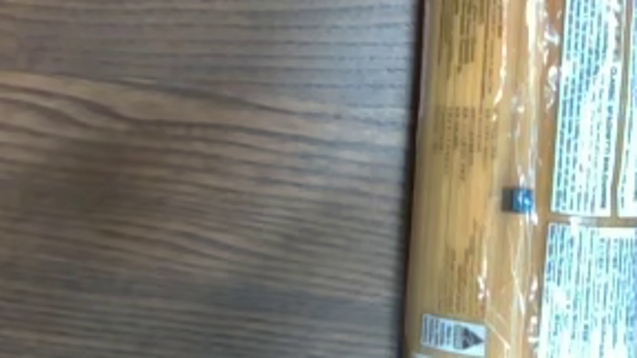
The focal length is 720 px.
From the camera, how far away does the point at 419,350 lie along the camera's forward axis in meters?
0.255

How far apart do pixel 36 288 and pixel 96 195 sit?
4.2 cm

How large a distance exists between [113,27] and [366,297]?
0.141 metres

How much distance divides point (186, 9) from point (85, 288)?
0.113 m

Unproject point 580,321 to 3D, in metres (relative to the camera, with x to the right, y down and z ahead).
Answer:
(0.083, 0.045, 0.236)

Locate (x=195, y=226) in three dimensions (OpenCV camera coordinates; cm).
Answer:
(-4.7, 1.8, 27.6)

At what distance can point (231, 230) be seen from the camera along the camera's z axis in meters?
0.277

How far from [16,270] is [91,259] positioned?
0.096 ft

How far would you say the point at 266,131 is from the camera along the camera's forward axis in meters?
0.273

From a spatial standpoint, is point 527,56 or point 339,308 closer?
point 527,56

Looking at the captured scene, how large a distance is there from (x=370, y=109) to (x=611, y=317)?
10.8 centimetres

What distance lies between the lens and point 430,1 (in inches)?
9.81

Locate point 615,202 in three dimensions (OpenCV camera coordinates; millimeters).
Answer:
(94, 7, 231)

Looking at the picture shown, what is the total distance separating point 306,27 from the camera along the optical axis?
269mm

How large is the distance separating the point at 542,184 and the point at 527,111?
0.024 meters

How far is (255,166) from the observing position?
0.900ft

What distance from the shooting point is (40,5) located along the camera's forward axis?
0.266 meters

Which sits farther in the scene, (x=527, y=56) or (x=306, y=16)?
(x=306, y=16)

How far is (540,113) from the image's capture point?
0.230 meters

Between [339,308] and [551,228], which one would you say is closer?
[551,228]

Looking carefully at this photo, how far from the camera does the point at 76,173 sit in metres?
0.273
